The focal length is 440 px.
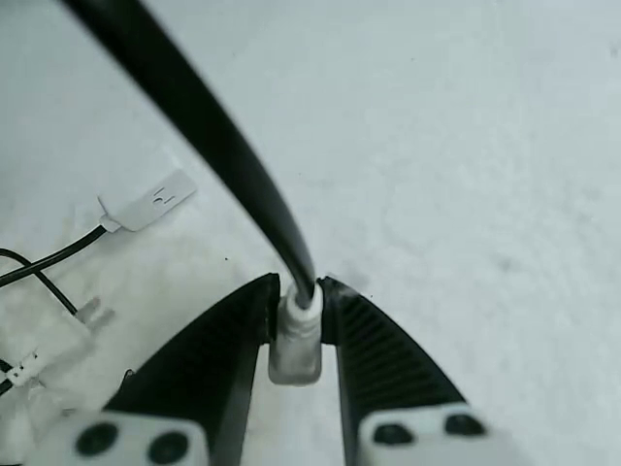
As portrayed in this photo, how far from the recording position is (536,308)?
0.199 meters

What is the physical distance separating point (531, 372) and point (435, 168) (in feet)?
0.366

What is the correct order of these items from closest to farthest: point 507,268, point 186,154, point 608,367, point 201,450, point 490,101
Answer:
point 201,450
point 608,367
point 507,268
point 490,101
point 186,154

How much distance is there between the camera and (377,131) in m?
0.262

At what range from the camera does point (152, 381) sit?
8.8 centimetres

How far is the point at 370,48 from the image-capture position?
11.65 inches

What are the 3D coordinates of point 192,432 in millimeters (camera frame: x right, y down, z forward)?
(-19, 34, 75)

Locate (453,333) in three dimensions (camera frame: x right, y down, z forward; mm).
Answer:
(67, 48, 201)

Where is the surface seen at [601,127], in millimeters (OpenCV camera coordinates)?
(157, -53, 234)

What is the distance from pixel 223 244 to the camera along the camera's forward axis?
0.246m

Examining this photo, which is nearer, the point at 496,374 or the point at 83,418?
the point at 83,418

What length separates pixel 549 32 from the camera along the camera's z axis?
272 millimetres

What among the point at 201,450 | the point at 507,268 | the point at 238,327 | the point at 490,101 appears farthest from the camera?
the point at 490,101

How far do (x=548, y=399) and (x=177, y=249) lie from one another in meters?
0.195

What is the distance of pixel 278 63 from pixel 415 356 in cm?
25.5

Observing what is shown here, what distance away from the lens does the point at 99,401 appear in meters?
0.218

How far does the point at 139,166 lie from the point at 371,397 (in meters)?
0.201

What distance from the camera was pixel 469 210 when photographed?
0.227 meters

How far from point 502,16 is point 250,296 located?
264mm

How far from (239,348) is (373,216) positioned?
0.148 meters

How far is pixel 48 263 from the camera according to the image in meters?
0.251

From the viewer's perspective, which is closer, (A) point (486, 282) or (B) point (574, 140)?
(A) point (486, 282)

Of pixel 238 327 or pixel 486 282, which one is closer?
pixel 238 327
